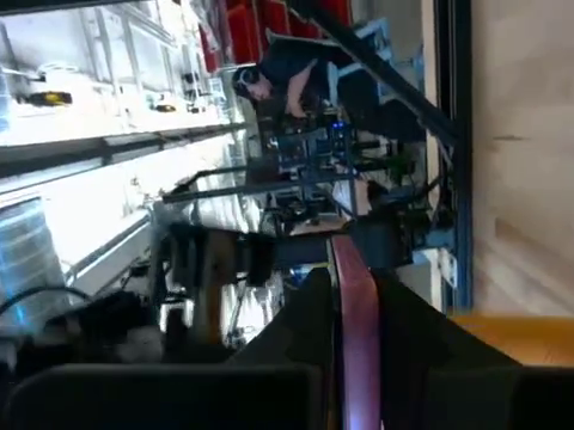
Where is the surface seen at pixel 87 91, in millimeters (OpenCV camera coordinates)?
(-1916, -1197, 3872)

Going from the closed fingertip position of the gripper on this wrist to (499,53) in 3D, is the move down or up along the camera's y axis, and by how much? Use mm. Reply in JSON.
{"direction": "up", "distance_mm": 196}

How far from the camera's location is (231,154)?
16.765ft

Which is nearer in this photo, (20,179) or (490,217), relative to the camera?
(490,217)

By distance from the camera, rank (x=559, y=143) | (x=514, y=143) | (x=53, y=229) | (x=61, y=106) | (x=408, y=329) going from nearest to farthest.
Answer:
(x=408, y=329) < (x=559, y=143) < (x=514, y=143) < (x=53, y=229) < (x=61, y=106)

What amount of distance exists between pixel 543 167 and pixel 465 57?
7.48 inches

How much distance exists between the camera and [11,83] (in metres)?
3.242

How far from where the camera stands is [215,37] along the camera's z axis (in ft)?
14.675

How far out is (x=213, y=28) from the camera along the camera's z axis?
4.448m

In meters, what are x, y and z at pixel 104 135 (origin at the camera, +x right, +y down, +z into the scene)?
(-1.387, -0.608, 3.056)

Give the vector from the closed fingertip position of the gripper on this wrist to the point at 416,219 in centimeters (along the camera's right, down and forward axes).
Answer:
(16.7, -1.4, 43.0)

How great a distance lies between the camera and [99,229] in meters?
3.698

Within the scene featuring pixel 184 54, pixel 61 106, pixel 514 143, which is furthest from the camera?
pixel 184 54

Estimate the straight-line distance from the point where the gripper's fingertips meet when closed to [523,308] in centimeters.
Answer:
40.5

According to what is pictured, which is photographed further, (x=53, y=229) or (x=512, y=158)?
(x=53, y=229)

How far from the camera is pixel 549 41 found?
0.320 metres

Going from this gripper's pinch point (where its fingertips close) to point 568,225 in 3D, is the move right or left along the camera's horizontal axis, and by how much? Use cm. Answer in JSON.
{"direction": "right", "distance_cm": 23.3}

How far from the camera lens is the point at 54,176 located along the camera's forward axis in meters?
2.343

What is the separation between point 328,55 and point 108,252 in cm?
292.7

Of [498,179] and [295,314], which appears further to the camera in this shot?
[498,179]

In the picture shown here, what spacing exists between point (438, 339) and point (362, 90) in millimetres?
2051

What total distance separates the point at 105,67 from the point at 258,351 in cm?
479.1

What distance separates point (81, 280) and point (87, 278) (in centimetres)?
6.8

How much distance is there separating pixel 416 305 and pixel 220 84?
5.203m

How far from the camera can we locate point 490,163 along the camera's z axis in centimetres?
45.3

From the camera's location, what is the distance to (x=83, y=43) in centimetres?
391.5

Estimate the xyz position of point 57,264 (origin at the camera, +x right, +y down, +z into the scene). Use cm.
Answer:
(-157.5, 34.3, 277.2)
